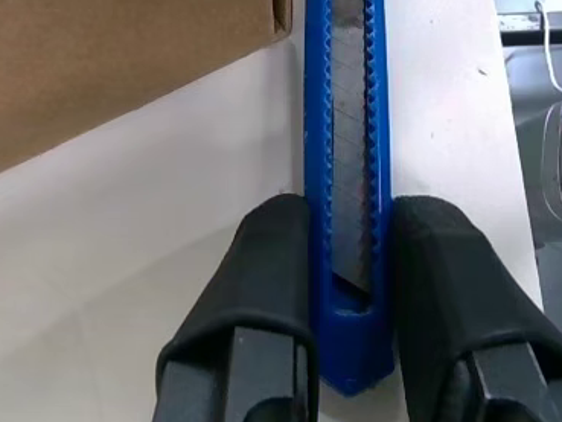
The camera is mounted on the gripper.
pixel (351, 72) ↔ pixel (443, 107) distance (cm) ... 2.1
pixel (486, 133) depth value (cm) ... 11.4
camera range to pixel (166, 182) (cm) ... 11.0
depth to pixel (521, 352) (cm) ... 6.2
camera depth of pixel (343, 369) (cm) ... 9.0
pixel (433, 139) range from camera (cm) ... 11.4
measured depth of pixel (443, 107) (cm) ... 11.6
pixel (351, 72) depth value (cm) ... 10.9
